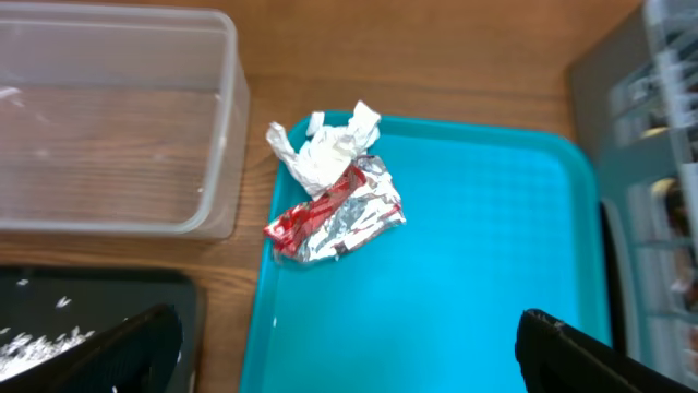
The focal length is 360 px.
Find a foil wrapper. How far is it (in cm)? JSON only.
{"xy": [331, 224], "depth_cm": 29.6}
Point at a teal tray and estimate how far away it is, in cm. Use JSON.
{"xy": [388, 321], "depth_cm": 31.5}
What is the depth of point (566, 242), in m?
0.334
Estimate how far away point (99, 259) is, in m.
0.331
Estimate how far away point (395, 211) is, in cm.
30.3
